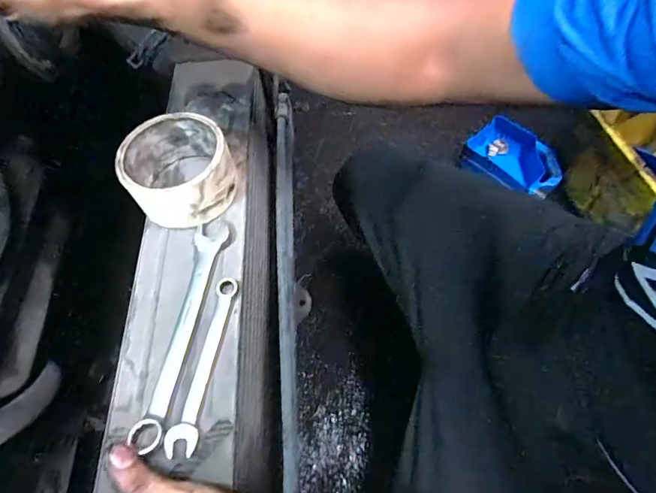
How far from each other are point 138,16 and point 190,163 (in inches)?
6.04

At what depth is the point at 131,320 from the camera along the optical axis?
0.34m

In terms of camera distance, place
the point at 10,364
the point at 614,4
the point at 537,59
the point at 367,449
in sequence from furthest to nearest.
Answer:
the point at 367,449, the point at 10,364, the point at 537,59, the point at 614,4

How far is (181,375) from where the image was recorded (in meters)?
0.31

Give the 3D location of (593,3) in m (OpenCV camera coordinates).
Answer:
(0.159, -0.145, 0.254)

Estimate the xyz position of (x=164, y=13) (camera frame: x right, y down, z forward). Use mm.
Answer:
(-108, -154, 281)

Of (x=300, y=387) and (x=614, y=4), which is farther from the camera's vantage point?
(x=300, y=387)

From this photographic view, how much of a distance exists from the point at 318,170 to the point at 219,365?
2.639 ft

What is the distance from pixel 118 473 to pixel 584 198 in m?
1.05

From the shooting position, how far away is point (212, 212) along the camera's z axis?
1.208 feet

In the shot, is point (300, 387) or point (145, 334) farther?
point (300, 387)

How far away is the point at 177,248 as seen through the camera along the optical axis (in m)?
0.36

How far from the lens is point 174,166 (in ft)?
1.35

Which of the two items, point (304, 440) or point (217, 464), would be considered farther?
point (304, 440)

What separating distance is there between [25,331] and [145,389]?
21.1 centimetres

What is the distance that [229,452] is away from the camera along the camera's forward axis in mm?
283

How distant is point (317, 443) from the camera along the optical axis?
2.492 ft

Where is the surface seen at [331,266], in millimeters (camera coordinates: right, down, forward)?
(8, 45, 959)

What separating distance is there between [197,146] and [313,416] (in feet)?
1.86

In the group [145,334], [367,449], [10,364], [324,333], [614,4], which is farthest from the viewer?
[324,333]

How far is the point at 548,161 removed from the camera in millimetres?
991

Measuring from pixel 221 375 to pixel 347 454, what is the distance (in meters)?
0.53

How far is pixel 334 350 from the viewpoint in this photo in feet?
2.78
